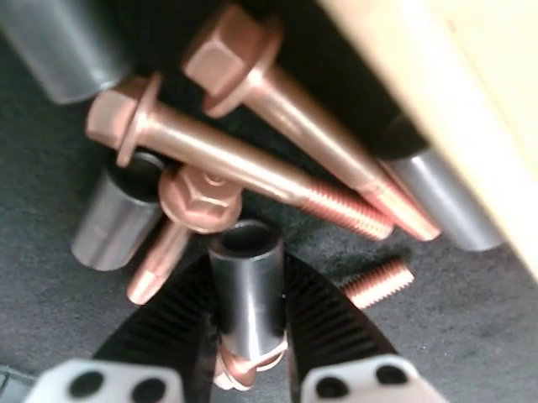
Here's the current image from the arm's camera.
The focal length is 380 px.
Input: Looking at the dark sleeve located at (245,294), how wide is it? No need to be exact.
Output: ~19 millimeters
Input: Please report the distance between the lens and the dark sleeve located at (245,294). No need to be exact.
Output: ~99 millimeters
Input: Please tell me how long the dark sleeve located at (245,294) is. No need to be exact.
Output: ~41 millimeters
